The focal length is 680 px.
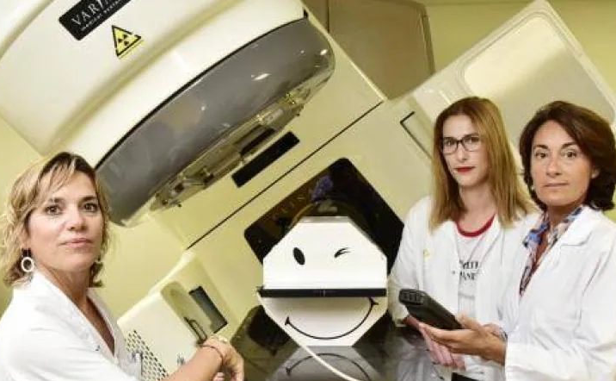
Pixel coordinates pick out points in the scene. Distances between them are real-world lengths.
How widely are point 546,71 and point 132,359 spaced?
3.90 ft

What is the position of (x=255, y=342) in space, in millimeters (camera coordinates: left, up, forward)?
(122, -343, 1555)

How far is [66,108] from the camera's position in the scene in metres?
1.03

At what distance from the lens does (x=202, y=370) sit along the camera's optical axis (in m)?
1.04

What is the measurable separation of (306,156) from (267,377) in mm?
602

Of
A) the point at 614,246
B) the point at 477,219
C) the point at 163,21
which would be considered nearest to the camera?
the point at 163,21

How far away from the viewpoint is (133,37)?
3.28 ft

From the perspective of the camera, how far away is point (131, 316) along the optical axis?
168cm

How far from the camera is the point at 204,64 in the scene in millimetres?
1055

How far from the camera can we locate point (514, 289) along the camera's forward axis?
150cm

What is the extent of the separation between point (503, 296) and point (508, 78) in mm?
558

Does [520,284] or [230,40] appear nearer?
[230,40]

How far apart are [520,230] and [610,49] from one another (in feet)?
7.77

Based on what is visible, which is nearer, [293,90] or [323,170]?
[293,90]

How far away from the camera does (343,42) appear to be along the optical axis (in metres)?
2.70

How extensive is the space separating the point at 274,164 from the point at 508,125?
61cm

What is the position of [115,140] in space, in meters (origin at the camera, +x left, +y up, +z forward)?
(0.30, 0.08, 1.05)

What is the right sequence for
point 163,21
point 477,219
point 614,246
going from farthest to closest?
point 477,219
point 614,246
point 163,21

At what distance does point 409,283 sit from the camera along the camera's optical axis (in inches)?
68.6

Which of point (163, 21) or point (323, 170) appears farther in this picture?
point (323, 170)

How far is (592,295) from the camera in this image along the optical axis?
128 centimetres

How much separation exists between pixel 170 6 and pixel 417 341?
0.97m

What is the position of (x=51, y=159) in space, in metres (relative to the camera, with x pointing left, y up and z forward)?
(0.40, 0.05, 1.02)
